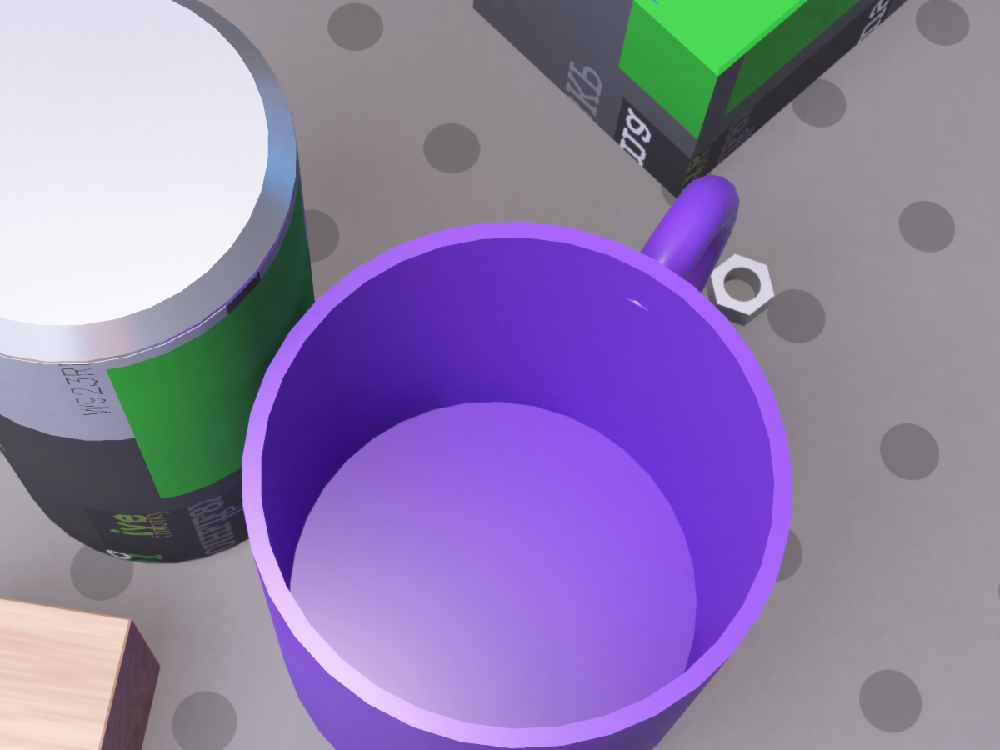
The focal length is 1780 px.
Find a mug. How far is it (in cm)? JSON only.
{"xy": [517, 487], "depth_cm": 37.5}
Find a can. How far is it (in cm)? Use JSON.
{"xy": [141, 266], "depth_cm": 26.0}
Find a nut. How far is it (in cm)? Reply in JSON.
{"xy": [747, 275], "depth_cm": 39.6}
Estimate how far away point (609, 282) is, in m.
0.31
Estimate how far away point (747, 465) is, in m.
0.31
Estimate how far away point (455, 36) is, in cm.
41.8
